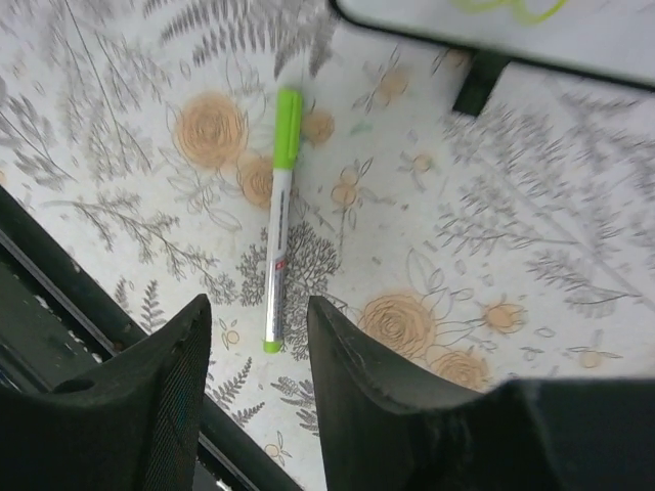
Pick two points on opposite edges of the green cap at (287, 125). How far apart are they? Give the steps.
Physical size ~ 3.9 cm
Opposite edges: (283, 167), (291, 89)
Size in pixels = sqrt((291 - 283)**2 + (167 - 89)**2) = 78 px
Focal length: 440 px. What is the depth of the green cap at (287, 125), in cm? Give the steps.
Distance from the camera = focal length * physical size / size in pixels = 440 * 3.9 / 78 = 22.0 cm
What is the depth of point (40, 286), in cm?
27.4
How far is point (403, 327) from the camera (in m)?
0.24
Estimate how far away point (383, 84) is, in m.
0.22
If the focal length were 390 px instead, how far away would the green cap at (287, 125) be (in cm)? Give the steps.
Distance from the camera = focal length * physical size / size in pixels = 390 * 3.9 / 78 = 19.5 cm
